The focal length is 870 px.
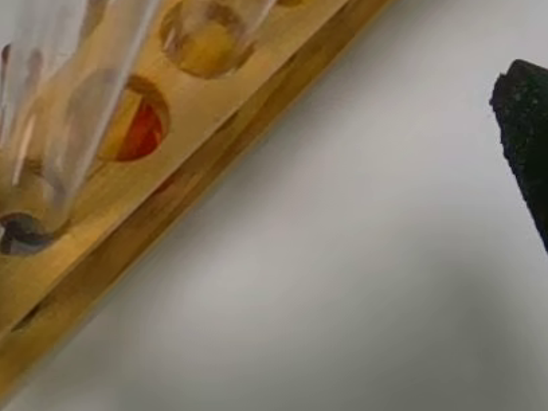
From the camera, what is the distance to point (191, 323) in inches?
10.66

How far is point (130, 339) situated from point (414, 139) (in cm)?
12.4

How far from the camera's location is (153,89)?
197 mm

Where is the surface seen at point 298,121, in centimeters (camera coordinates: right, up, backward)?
(0.8, 2.9, -31.0)

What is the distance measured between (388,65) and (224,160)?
8.4 centimetres

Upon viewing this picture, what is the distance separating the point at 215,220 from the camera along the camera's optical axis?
286mm

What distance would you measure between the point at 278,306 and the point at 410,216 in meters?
0.057

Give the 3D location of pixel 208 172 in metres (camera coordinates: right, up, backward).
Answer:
(-0.021, 0.010, -0.276)

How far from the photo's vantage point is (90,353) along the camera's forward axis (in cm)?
25.8

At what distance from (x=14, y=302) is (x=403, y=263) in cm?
15.8

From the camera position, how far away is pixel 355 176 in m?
0.307

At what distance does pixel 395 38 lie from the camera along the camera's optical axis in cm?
33.4

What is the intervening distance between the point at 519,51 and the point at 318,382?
6.04 inches

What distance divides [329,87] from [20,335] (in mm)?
143

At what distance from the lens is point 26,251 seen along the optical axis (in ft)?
0.565

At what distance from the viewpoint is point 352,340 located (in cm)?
28.3

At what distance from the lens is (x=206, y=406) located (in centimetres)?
26.2

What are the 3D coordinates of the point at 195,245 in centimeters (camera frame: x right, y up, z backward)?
(-2.6, -1.3, -28.1)
